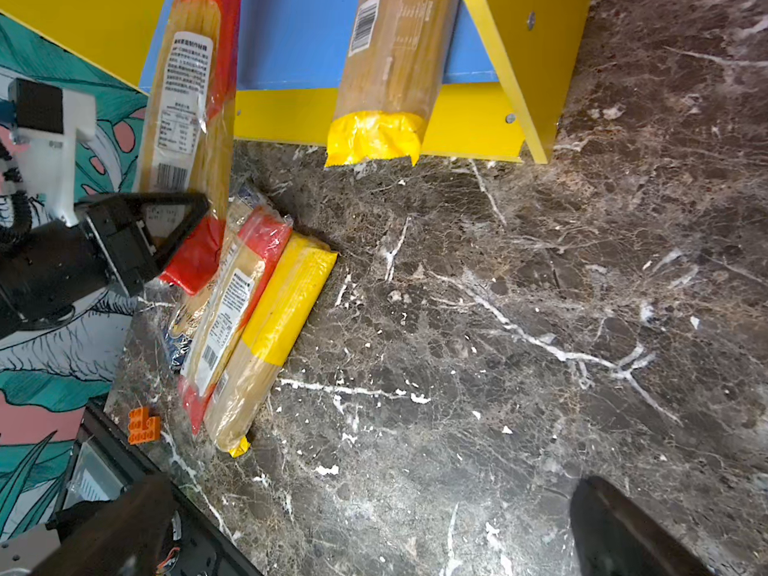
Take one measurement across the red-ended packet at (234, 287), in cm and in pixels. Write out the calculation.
True size ≈ 27.5 cm
Edges: (183, 400), (272, 208)
Size in pixels = √((272 − 183)² + (400 − 208)²) = 212 px
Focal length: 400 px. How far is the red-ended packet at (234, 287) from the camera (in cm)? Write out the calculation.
Distance = focal length × true size ÷ size in pixels = 400 × 27.5 ÷ 212 = 51.9 cm
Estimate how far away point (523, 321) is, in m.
0.365
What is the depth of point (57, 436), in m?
0.708
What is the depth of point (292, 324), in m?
0.483
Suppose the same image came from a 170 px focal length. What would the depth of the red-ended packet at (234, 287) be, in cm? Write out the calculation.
Distance = focal length × true size ÷ size in pixels = 170 × 27.5 ÷ 212 = 22.1 cm
